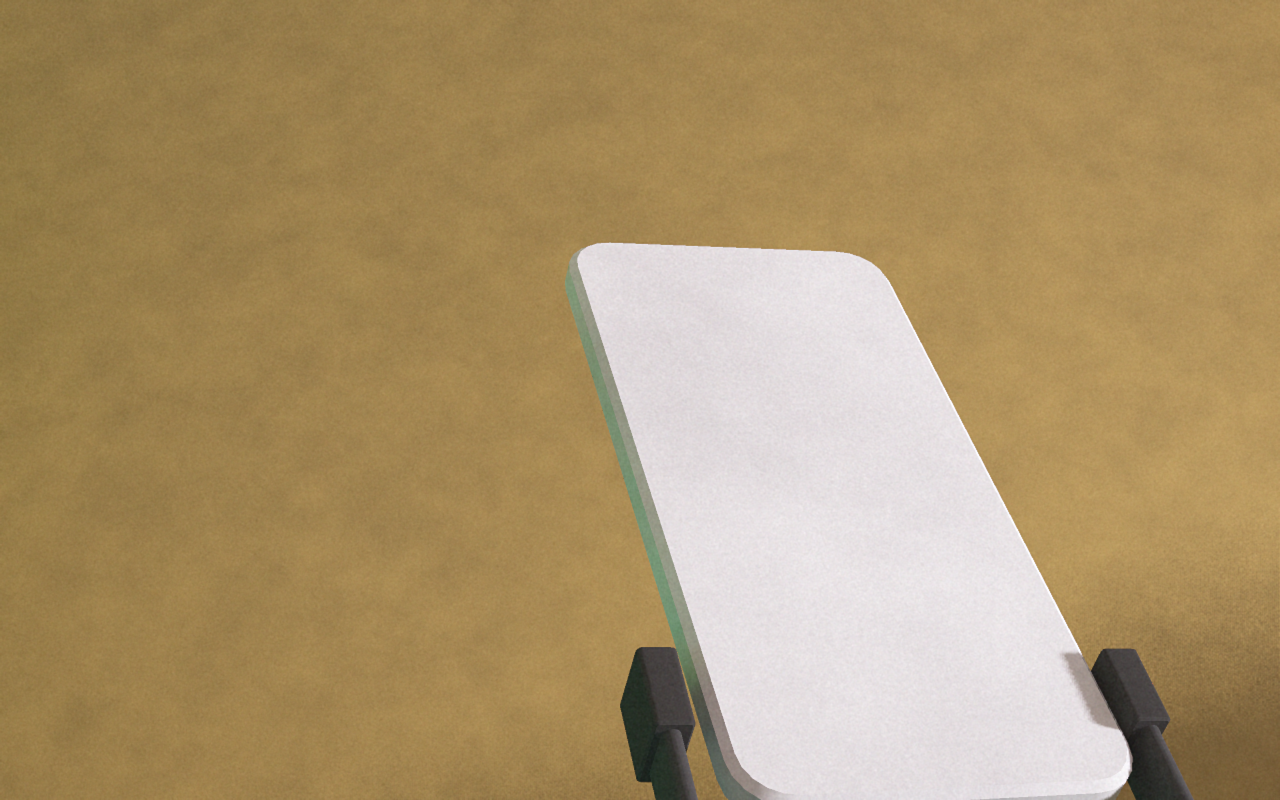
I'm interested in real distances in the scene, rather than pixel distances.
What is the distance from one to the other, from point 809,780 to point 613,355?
107 millimetres

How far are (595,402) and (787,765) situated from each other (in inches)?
55.80

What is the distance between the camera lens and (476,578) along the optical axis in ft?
5.27

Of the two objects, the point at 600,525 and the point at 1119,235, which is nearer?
the point at 600,525

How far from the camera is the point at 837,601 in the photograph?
0.34 metres

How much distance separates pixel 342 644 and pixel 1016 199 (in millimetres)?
788

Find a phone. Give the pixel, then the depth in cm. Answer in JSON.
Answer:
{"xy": [830, 537], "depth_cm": 34.9}

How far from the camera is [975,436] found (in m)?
1.69

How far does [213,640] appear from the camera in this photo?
157.3cm

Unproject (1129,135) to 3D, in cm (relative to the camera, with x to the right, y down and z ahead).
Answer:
(49.2, -26.6, 191.7)

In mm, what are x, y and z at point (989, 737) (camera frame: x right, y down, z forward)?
(58, 56, 318)

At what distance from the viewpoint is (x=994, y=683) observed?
329mm

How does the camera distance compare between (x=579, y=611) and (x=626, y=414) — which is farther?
(x=579, y=611)

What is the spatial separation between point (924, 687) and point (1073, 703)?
27 mm

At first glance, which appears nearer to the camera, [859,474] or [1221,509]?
[859,474]

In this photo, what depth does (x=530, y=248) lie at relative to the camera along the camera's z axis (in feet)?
6.03

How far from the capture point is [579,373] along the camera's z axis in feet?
5.71

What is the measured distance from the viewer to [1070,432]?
1.69 m
